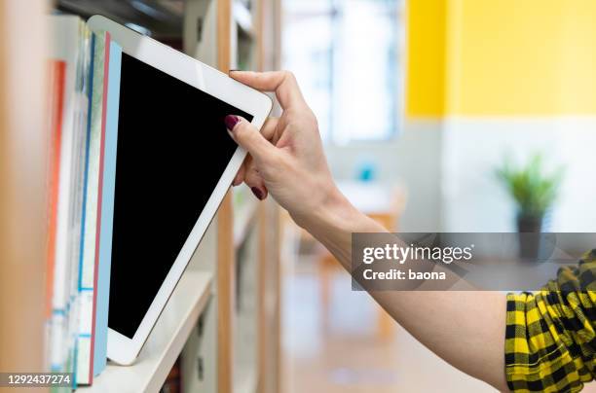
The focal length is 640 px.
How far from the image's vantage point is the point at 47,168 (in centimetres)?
31

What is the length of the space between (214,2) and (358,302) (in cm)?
300

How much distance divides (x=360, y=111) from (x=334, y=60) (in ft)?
1.47

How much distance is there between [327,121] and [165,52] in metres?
4.25

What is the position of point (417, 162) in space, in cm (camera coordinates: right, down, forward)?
(88, -25, 477)

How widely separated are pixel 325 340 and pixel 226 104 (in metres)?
2.51

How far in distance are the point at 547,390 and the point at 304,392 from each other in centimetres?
175

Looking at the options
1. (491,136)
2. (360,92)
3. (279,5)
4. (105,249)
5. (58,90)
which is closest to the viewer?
(58,90)

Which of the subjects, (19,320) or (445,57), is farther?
(445,57)

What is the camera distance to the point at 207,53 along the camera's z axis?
71cm

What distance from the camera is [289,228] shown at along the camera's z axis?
11.4 ft

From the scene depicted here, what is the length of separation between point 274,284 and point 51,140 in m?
1.08

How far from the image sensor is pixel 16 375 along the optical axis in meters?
0.25

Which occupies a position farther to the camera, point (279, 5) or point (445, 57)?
point (445, 57)

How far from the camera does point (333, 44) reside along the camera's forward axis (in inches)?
193

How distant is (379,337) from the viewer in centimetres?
300

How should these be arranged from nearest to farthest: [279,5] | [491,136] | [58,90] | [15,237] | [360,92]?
[15,237], [58,90], [279,5], [491,136], [360,92]

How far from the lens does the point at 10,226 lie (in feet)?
0.78

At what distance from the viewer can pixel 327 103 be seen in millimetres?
4773

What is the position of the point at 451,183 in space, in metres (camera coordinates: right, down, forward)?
(0.99, -0.09, 4.16)

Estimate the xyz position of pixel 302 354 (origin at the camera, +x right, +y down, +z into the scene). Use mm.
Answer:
(19, 673, 2736)

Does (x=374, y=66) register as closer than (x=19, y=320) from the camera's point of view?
No

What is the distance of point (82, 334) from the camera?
1.41 feet
